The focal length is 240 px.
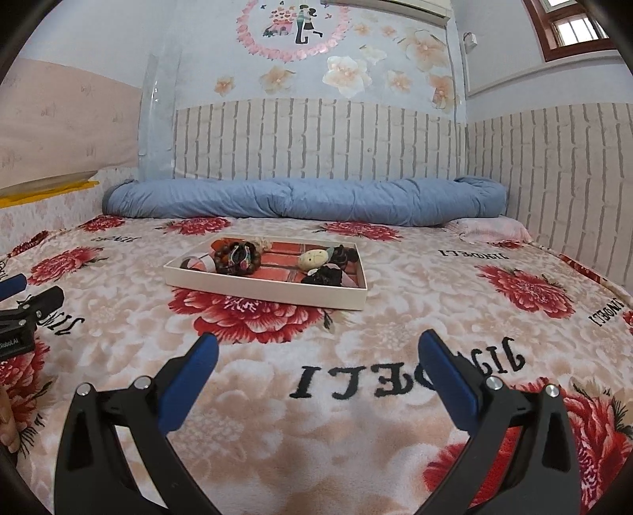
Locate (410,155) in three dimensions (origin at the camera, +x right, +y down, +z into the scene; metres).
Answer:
(0.541, -0.612, 1.261)

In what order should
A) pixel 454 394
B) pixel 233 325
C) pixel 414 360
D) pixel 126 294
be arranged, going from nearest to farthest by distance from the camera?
pixel 454 394 → pixel 414 360 → pixel 233 325 → pixel 126 294

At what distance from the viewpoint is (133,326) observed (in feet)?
0.805

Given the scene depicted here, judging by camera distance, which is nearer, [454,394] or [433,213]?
[454,394]

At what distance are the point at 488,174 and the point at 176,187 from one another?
5.211 feet

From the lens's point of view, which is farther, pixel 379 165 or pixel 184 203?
pixel 379 165

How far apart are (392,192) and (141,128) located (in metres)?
1.519

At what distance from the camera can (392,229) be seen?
34.31 inches

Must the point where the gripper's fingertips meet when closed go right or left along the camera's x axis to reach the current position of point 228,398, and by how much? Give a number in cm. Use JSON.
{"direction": "left", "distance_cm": 7.9}

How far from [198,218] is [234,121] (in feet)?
2.264

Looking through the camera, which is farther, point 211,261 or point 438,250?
point 438,250

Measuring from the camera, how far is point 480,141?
3.492 feet

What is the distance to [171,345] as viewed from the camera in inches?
9.11

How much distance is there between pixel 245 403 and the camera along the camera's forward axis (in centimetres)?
17.6

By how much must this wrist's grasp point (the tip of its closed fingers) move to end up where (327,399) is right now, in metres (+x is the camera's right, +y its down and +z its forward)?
(0.008, 0.085, 0.059)

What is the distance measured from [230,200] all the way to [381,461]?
0.956 metres

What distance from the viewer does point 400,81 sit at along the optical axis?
1102mm

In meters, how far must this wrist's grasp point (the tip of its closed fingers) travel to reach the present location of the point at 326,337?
0.163

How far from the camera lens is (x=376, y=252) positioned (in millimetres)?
556

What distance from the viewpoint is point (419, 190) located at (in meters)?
0.932

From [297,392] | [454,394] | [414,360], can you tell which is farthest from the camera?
[414,360]

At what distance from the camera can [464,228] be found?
827 mm

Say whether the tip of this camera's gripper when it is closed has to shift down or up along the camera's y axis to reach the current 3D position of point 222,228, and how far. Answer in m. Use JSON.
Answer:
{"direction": "up", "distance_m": 0.140}

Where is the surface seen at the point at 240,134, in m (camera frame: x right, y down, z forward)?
(-0.438, -0.714, 1.207)

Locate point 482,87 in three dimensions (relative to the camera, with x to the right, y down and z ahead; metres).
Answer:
(0.971, -1.014, 0.908)

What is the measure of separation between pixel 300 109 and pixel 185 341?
1.313 metres

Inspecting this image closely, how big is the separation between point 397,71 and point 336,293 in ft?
4.794
